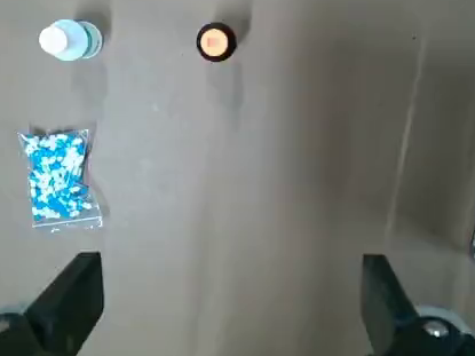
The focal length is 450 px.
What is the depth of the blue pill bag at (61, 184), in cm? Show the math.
Physical size: about 12.9 cm
Edges: (53, 133), (68, 226)
Size in pixels = sqrt((68 - 53)^2 + (226 - 133)^2) = 94 px
Distance from the camera = focal length * physical size / size in pixels = 450 * 12.9 / 94 = 61.8 cm
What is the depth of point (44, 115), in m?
0.573
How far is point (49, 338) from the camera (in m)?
0.107
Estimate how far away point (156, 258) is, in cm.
61.3
